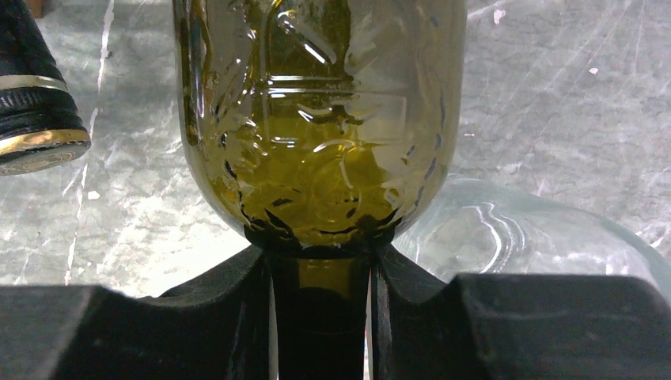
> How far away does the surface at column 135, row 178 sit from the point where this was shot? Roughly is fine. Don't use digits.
Ten inches
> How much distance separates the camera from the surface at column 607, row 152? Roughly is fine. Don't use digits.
Ten inches
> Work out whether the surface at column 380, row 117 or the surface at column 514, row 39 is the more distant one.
The surface at column 514, row 39
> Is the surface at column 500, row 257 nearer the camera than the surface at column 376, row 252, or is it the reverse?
The surface at column 376, row 252
